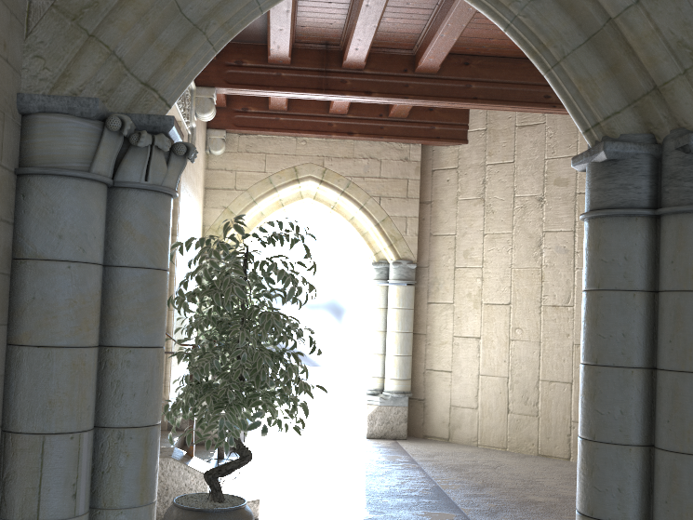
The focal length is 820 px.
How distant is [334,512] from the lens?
492cm

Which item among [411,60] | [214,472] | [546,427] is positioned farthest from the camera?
[546,427]

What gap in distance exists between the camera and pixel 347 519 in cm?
475

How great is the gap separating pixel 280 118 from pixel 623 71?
18.9ft

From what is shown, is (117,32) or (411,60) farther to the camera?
(411,60)

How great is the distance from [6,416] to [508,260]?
6137 millimetres

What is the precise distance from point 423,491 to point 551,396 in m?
2.23

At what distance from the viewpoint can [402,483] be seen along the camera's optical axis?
232 inches

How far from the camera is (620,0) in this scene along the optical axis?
2.41 m

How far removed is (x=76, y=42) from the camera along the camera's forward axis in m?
2.27

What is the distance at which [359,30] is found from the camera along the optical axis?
573 centimetres

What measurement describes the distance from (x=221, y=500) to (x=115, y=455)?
4.70ft

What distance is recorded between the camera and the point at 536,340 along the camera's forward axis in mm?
7546

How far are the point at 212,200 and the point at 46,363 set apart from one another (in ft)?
19.6

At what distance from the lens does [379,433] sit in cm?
803

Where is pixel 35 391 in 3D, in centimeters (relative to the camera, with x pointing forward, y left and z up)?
(217, 83, -35)

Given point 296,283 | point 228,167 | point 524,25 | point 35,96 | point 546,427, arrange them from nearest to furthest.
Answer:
point 35,96 < point 524,25 < point 296,283 < point 546,427 < point 228,167

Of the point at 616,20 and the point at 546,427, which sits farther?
the point at 546,427

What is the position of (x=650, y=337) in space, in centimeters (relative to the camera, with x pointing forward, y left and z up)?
(250, -92, -23)

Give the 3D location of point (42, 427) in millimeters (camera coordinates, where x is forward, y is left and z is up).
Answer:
(2165, 809, -445)

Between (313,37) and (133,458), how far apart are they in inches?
185

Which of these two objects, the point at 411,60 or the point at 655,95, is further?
the point at 411,60

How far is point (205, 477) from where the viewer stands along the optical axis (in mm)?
3700
